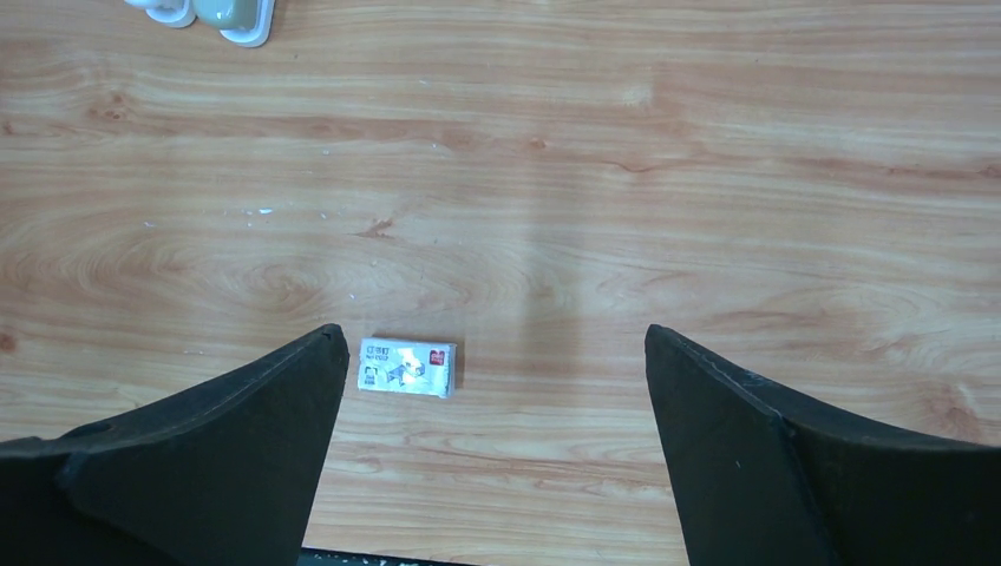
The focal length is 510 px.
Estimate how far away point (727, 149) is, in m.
0.301
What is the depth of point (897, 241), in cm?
29.4
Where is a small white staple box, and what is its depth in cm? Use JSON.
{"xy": [405, 366], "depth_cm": 29.4}
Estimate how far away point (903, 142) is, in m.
0.294
